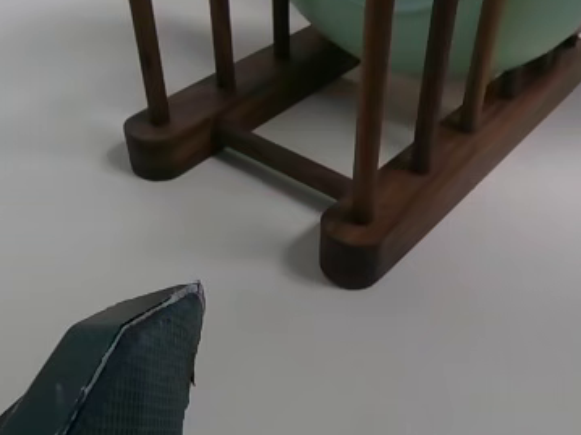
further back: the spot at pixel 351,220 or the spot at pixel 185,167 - the spot at pixel 185,167
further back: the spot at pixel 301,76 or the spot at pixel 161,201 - the spot at pixel 301,76
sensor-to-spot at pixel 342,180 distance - 23.4 cm
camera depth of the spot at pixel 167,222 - 23.4 cm
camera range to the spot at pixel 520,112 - 26.9 cm
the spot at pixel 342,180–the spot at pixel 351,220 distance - 3.0 cm
